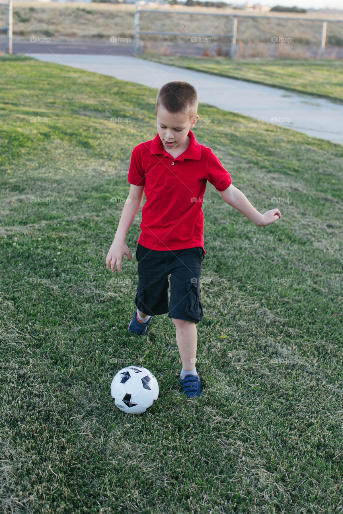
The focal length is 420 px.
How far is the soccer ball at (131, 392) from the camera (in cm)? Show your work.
Endpoints: (110, 389), (158, 389)
True span ~ 26.1 cm
Span in the image = 158 - 110 = 48 px
Distance from the camera = focal length * true span / span in the image = 420 * 26.1 / 48 = 228.4 cm
